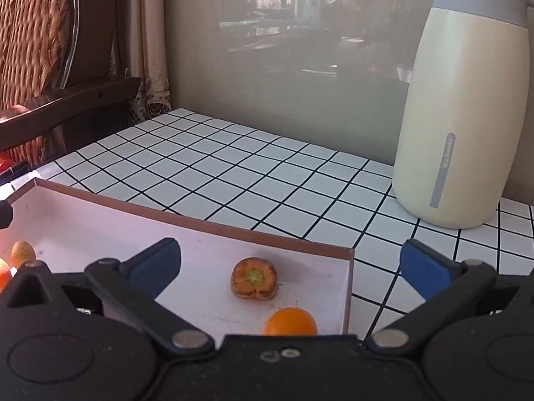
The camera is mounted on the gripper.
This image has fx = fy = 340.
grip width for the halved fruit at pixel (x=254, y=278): 3.4 centimeters
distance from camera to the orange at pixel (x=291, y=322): 19.4 centimeters
